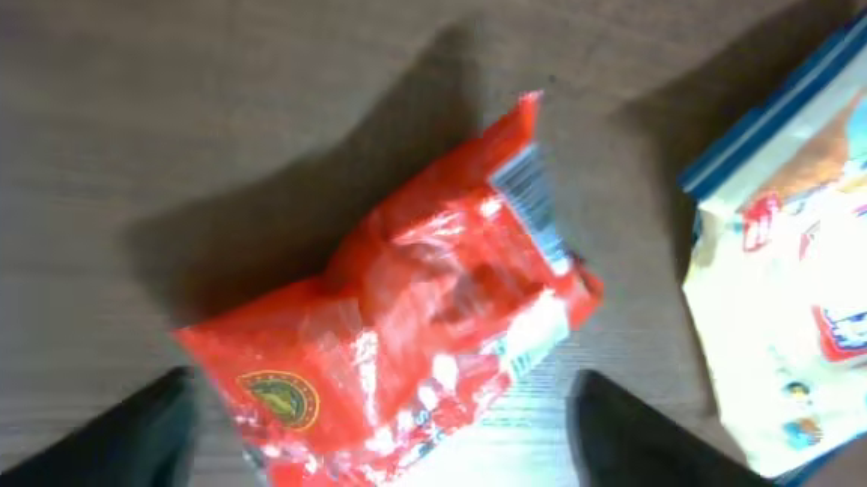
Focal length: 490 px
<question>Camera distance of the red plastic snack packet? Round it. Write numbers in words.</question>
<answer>seventeen centimetres</answer>
